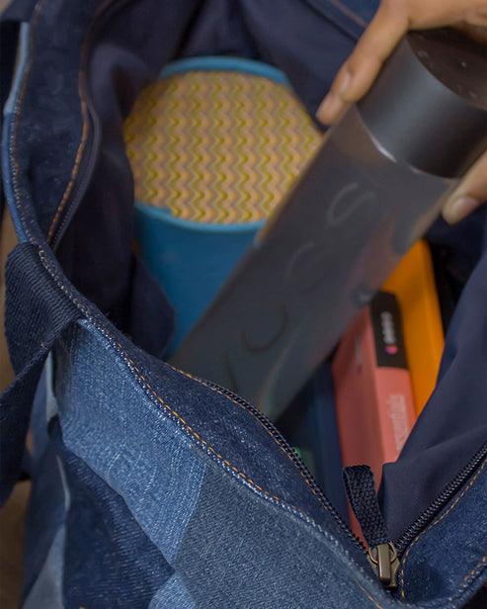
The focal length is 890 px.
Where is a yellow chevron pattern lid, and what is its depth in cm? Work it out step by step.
Location: (217, 145)
Edge pixels: (126, 149), (320, 139)
Apparent size = sqrt((320 - 126)**2 + (149 - 139)**2) = 194 px
True size ~ 11.5 cm
Depth = focal length * true size / apparent size = 890 * 11.5 / 194 = 52.8 cm
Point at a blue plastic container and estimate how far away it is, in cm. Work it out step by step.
Location: (189, 240)
Edge pixels: (173, 349), (224, 58)
Apparent size = sqrt((224 - 173)**2 + (349 - 58)**2) = 295 px
True size ~ 17.0 cm
Depth = focal length * true size / apparent size = 890 * 17.0 / 295 = 51.3 cm
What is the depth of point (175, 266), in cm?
51.8
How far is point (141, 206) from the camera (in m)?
0.490
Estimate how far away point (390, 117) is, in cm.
41.0
